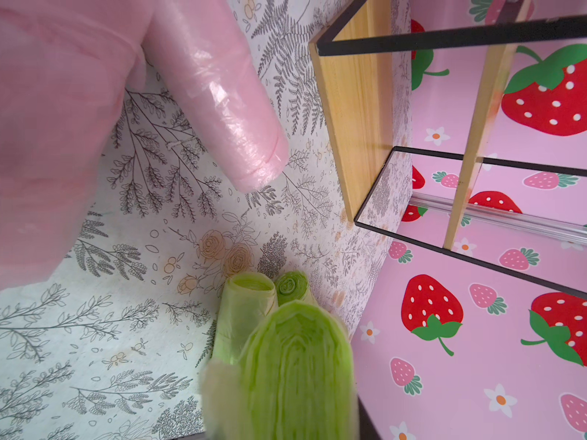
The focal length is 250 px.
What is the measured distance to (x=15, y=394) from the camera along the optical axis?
5.68 inches

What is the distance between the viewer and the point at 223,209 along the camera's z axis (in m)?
0.229

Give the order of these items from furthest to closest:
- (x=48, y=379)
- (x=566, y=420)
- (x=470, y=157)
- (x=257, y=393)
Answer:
(x=566, y=420) > (x=470, y=157) > (x=48, y=379) > (x=257, y=393)

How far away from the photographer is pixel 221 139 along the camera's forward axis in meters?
0.166

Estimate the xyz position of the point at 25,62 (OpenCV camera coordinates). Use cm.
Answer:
(-9.5, -5.2, 9.1)

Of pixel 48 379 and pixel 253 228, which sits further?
pixel 253 228

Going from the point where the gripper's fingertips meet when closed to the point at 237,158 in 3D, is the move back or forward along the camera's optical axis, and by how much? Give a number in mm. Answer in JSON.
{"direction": "forward", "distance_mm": 85}

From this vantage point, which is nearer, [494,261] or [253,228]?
[253,228]

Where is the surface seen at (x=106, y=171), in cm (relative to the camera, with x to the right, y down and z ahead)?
(-11.4, -2.8, 15.4)

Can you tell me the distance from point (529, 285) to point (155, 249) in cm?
87.2

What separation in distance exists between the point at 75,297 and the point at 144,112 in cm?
11.8

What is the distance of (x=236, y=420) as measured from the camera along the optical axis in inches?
2.57

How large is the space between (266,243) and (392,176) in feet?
1.429

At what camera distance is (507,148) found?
591 millimetres

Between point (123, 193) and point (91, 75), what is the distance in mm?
75

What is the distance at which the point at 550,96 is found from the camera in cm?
46.9

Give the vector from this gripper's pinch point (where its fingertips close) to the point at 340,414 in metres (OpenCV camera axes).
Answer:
(0.012, 0.000, -0.023)

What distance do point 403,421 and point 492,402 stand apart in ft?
0.706

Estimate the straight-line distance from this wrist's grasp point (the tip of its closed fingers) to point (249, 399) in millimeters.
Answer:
25

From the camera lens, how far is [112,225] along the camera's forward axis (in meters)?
0.163

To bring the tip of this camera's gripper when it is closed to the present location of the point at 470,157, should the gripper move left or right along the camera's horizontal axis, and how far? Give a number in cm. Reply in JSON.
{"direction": "right", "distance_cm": 17.8}

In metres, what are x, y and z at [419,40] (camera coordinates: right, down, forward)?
(0.101, -0.134, 0.200)

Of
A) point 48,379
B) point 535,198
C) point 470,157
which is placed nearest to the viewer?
point 48,379

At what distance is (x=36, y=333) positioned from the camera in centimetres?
14.5

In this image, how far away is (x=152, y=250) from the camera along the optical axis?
0.615 feet

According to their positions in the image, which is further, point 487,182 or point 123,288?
point 487,182

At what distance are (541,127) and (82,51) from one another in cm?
74.7
